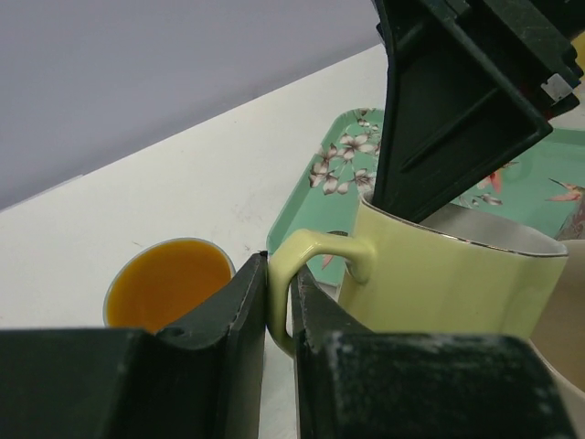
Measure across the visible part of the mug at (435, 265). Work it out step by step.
Actual span ≈ 10.2 cm
Edges: (268, 277), (566, 257)
Span in the image = √((566 - 268)² + (277 - 257)²) = 299 px
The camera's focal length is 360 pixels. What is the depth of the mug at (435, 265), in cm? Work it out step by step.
Distance = focal length × actual span / span in the image = 360 × 10.2 / 299 = 12.3 cm
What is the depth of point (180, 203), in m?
0.453
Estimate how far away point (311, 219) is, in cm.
40.4
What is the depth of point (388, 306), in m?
0.136
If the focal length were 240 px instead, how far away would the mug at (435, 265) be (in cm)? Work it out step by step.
Distance = focal length × actual span / span in the image = 240 × 10.2 / 299 = 8.2 cm
